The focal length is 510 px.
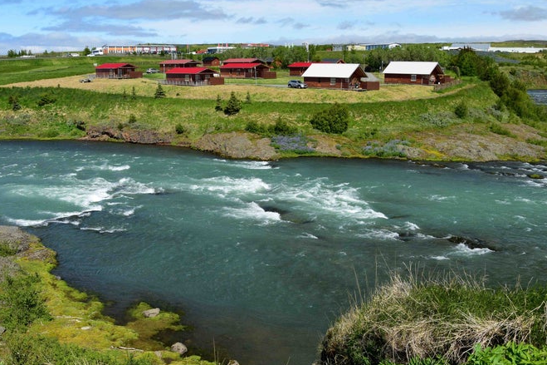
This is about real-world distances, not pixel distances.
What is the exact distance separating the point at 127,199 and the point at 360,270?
1002 inches

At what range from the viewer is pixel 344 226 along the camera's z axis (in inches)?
1605

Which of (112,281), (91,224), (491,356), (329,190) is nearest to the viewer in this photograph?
(491,356)

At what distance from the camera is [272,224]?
41333mm

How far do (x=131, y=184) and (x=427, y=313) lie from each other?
4292cm

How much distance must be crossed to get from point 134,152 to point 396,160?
35111 millimetres

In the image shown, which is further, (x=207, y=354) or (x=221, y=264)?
(x=221, y=264)

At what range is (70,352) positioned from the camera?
20.7m

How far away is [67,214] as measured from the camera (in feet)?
146

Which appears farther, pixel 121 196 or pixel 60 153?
pixel 60 153

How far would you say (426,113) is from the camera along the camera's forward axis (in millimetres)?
80543

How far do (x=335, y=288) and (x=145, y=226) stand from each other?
17.8 metres

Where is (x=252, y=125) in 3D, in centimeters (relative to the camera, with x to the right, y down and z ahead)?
(-300, -821, 7436)

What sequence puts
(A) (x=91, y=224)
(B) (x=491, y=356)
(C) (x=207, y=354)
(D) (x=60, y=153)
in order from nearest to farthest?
(B) (x=491, y=356) → (C) (x=207, y=354) → (A) (x=91, y=224) → (D) (x=60, y=153)

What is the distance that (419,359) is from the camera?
533 inches

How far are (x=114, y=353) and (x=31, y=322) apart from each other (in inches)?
247

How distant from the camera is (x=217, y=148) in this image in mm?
70651

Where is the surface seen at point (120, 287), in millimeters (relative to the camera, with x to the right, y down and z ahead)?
(-9413, 6442, 31211)

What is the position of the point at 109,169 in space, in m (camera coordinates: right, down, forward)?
(-19.47, -1.56, 60.62)

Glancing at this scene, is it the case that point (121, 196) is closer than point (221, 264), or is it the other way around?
point (221, 264)

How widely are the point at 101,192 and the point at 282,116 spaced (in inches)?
1399

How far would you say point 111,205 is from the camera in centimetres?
4671

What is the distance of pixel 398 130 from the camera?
74.6 metres
